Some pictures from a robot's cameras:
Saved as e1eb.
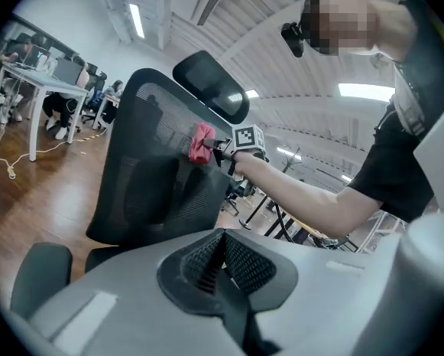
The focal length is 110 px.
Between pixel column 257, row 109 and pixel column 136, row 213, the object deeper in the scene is pixel column 257, row 109.
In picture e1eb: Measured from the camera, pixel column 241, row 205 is 2.85m away.
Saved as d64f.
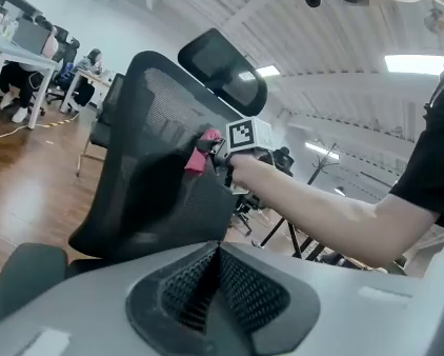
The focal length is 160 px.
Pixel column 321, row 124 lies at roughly 3.47m from the camera.
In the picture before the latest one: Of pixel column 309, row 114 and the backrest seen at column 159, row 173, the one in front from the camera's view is the backrest seen at column 159, row 173.
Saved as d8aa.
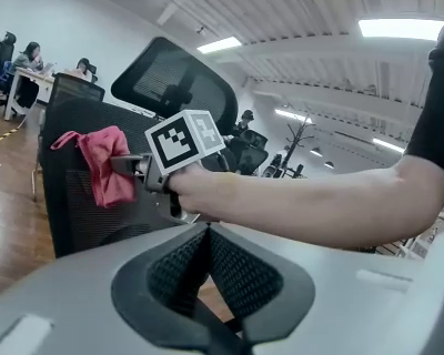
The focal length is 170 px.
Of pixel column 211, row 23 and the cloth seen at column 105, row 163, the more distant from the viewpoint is pixel column 211, row 23.
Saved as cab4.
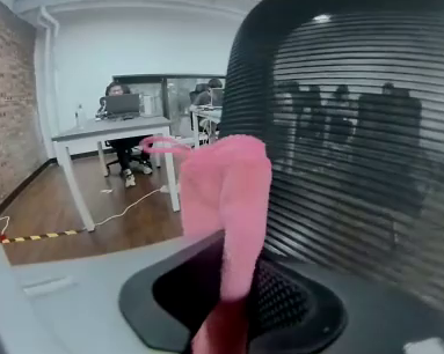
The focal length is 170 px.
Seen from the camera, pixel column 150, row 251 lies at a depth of 0.08m.
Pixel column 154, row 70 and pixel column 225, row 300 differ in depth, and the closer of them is pixel column 225, row 300.
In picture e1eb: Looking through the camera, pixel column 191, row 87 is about 0.31m away.
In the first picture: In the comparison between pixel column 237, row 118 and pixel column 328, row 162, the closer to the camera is pixel column 237, row 118.
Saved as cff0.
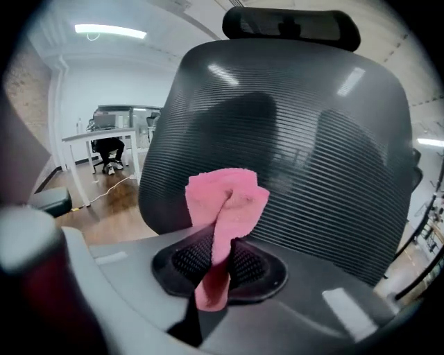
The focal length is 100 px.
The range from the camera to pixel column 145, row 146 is 2.66m.
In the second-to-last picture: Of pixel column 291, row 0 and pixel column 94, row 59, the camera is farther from pixel column 94, row 59.
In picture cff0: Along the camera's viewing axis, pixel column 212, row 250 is 0.09m out.
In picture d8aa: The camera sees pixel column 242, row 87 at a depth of 4.00m.
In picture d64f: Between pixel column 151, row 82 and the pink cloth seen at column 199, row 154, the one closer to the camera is pixel column 151, row 82.
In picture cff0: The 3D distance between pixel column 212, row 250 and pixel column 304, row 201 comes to 0.10m.
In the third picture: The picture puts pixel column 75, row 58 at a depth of 1.87m.
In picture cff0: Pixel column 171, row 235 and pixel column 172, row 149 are 0.12m apart.
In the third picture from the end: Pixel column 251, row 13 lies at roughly 1.71m from the camera.
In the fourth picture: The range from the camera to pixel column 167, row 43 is 2.37m.
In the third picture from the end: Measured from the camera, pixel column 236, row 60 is 2.98m away.
